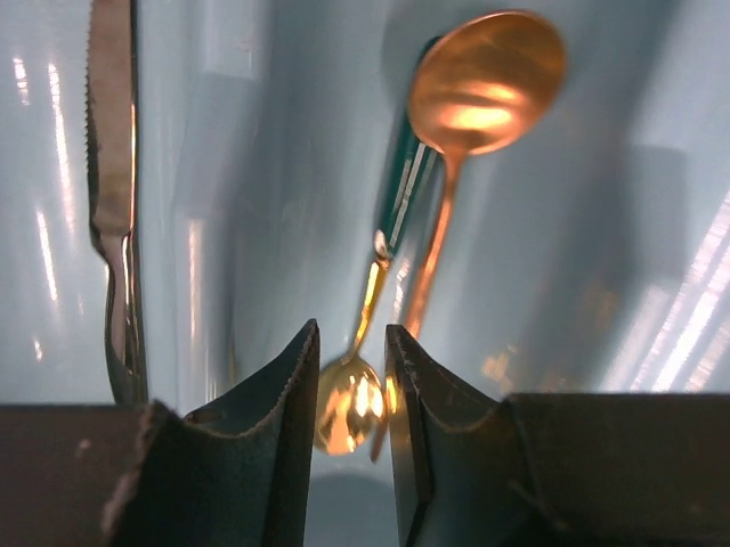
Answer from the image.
Input: How far into the scene is the knife near 115,194, counting from the camera, in m?
Output: 0.179 m
Input: does point 300,492 exceed 0.05 m in distance from the camera
Output: yes
Input: Tell me which of point 103,79 and the smaller green-handled gold spoon near 348,403 sits nearer to the lens.
Output: point 103,79
Input: At what distance from the camera does point 66,220 appear, in m?
Output: 0.184 m
Input: Who's closer to the camera, point 516,98 or point 96,129?
Output: point 516,98
